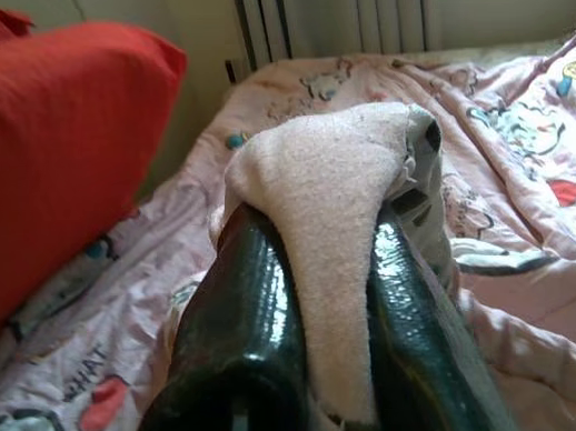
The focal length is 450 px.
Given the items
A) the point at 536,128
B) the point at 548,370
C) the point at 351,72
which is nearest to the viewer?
the point at 548,370

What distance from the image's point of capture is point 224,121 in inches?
38.14

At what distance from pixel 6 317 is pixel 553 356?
0.68 m

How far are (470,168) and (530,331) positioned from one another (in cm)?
39.0

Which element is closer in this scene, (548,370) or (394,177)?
(394,177)

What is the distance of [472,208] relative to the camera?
25.18 inches

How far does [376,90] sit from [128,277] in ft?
2.44

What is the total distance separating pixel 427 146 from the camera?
0.282 ft

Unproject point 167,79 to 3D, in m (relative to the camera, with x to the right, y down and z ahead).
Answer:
(-0.177, -0.199, 0.640)

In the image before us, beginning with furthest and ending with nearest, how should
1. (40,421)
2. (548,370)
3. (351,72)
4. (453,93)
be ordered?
(351,72) > (453,93) > (40,421) > (548,370)

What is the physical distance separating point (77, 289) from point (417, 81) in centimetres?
89.5

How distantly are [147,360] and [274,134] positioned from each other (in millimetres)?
497

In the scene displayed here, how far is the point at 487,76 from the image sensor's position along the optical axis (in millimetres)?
1016

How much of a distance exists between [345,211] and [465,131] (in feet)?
2.87

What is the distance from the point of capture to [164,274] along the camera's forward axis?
61.4cm

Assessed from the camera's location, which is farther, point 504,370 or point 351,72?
point 351,72

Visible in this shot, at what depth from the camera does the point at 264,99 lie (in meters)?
1.13

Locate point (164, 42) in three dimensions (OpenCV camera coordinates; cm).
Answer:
(-17.6, -24.5, 61.7)

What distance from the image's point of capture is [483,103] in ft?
3.05

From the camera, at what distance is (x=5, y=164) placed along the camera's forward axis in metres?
0.42

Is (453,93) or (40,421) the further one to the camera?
(453,93)

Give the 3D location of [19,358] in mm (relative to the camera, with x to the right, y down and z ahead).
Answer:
(-360, 191, 600)

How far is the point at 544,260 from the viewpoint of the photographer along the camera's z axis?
0.44 metres
